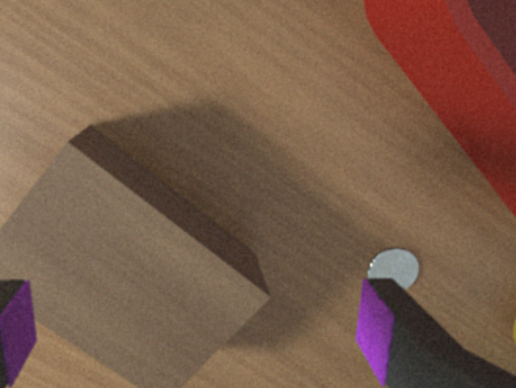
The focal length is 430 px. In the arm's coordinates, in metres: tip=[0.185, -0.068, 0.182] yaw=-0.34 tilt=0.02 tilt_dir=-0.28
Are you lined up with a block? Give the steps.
Block: pixel (125, 266)
Going straight down, the gripper lands at: (191, 196)
Offset right in the picture: about -0.025 m
Offset up in the picture: about -0.014 m
Picture right, in the arm's axes = (cos(yaw), sin(yaw)) = (cos(-0.34), sin(-0.34)) = (0.943, -0.333)
Picture up, in the arm's axes = (-sin(yaw), cos(yaw)) = (0.333, 0.943)
Move = offset right * picture right + offset up * picture up = -0.025 * (0.943, -0.333) + (-0.014) * (0.333, 0.943) = (-0.028, -0.005) m
New position = tip + move = (0.185, -0.068) + (-0.028, -0.005) = (0.157, -0.073) m
Length of the move = sqrt((-0.028)^2 + (-0.005)^2) = 0.028 m
Lined up (within 0.02 m)? 0.028 >= 0.02, so no
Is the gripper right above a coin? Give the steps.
Coin: pixel (394, 266)
Going straight down, the gripper lands at: (191, 196)
Offset right in the picture: about 0.092 m
Offset up in the picture: about -0.034 m
Picture right, in the arm's axes = (cos(yaw), sin(yaw)) = (cos(-0.34), sin(-0.34)) = (0.943, -0.333)
Picture up, in the arm's axes = (-sin(yaw), cos(yaw)) = (0.333, 0.943)
Move = offset right * picture right + offset up * picture up = 0.092 * (0.943, -0.333) + (-0.034) * (0.333, 0.943) = (0.075, -0.063) m
New position = tip + move = (0.185, -0.068) + (0.075, -0.063) = (0.260, -0.131) m
Length of the move = sqrt(0.075^2 + (-0.063)^2) = 0.098 m
Lined up (within 0.02 m)? 0.098 >= 0.02, so no
